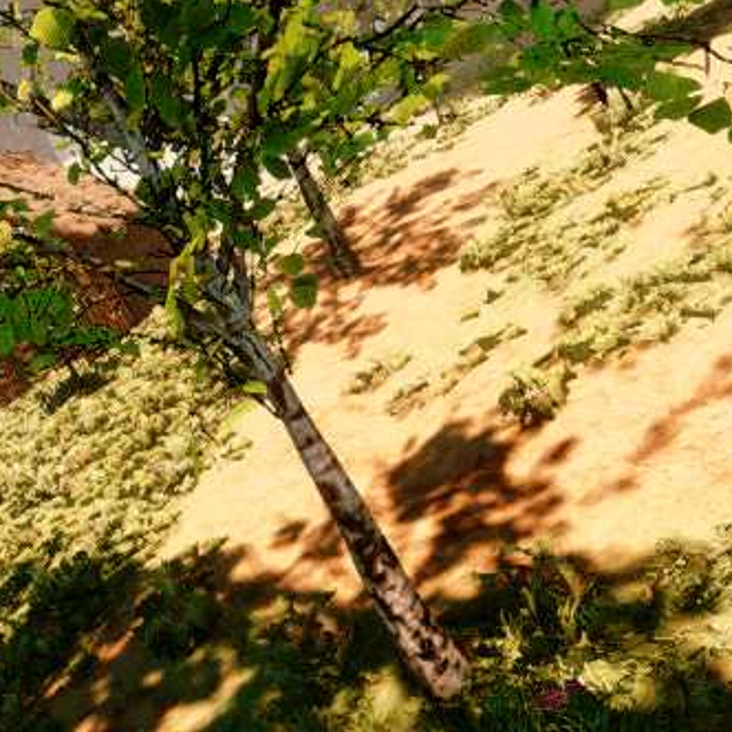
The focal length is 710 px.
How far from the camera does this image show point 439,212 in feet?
40.5

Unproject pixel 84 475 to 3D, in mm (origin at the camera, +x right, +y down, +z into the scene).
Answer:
(-4159, 1617, 9776)

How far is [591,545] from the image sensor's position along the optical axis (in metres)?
4.49

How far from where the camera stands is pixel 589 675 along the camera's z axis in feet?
11.5

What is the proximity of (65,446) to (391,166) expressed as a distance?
31.6 ft

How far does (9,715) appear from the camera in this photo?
17.2 feet

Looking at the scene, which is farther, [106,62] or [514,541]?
[514,541]

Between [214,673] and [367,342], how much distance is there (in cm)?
548

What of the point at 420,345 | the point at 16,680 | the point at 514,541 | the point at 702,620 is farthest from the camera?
the point at 420,345

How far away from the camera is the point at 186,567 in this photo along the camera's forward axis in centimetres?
645

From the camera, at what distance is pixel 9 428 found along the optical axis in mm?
13546

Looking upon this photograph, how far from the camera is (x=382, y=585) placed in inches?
144

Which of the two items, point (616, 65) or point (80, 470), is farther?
point (80, 470)

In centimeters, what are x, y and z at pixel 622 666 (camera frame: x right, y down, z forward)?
(120, 147, 361)

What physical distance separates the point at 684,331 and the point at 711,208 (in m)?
1.89

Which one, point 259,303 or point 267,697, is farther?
point 259,303

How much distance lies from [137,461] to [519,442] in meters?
5.91

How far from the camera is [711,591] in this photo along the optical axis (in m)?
3.64

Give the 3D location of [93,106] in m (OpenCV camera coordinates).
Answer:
(-1.71, -1.62, 4.28)

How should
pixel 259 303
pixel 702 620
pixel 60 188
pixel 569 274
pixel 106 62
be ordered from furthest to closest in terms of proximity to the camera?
pixel 60 188 > pixel 259 303 > pixel 569 274 > pixel 702 620 > pixel 106 62

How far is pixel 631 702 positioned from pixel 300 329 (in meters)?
8.35

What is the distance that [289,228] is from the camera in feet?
50.6

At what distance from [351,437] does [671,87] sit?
256 inches
